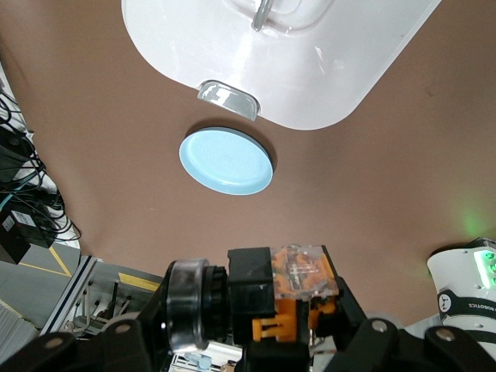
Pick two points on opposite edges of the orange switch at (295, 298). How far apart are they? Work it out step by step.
Physical span: about 3.8 cm
Endpoints: (295, 245), (295, 341)
Apparent span = 341 - 245 = 96 px
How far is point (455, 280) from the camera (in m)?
0.714
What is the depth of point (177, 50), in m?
0.314
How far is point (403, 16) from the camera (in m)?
0.260
